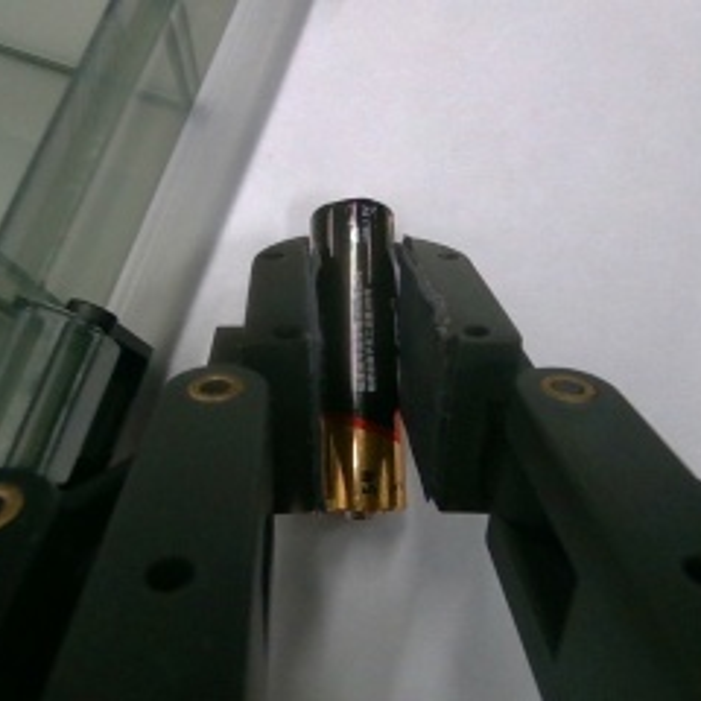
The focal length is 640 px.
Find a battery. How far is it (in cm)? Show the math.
Location: (351, 226)
Endpoints: (351, 199), (365, 515)
Size in the image = sqrt((365 - 351)^2 + (515 - 199)^2) = 316 px
Physical size: about 4.6 cm
Distance from the camera = focal length * physical size / size in the image = 640 * 4.6 / 316 = 9.3 cm
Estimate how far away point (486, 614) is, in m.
0.10
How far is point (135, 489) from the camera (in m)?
0.06
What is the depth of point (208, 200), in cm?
11.6
